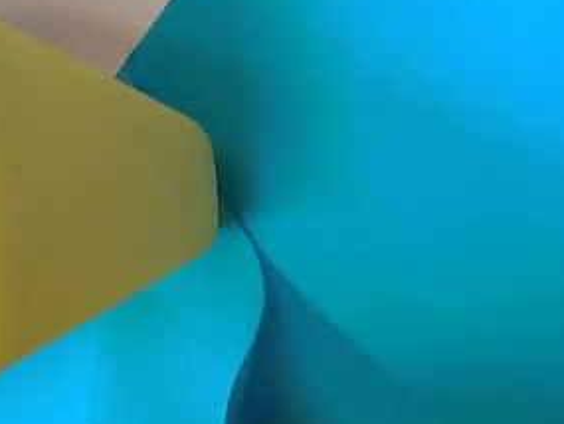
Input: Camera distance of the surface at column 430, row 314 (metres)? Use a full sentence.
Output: The surface at column 430, row 314 has a depth from the camera of 0.087 m.
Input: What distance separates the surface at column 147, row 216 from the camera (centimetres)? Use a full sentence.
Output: Along the camera's viewing axis, the surface at column 147, row 216 is 8.3 cm out.
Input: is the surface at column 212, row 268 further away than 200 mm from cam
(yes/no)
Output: no
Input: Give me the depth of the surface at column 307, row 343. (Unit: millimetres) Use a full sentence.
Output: The surface at column 307, row 343 lies at roughly 95 mm from the camera.
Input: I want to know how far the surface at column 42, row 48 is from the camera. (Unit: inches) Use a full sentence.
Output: The camera is separated from the surface at column 42, row 48 by 2.8 in.
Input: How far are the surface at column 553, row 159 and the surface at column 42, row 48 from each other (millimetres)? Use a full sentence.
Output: From the surface at column 553, row 159 to the surface at column 42, row 48 it is 51 mm.
